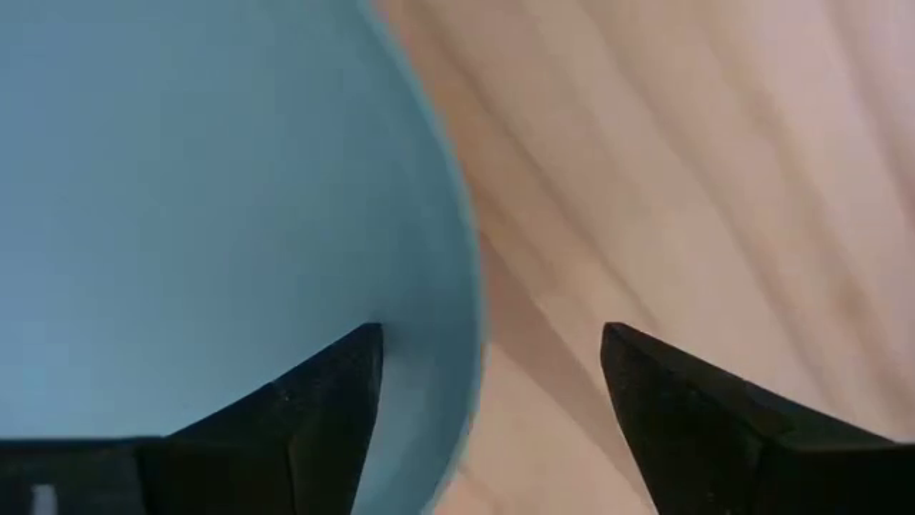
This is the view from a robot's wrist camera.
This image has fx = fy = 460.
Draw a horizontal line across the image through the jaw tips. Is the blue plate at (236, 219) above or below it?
In the image, the blue plate at (236, 219) is above the jaw tips.
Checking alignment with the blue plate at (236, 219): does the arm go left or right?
Left, as far as I can tell.
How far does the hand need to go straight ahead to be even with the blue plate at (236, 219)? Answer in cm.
It's 2.4 cm.
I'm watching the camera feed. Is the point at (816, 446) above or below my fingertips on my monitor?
The point at (816, 446) appears below the fingertips in the image.
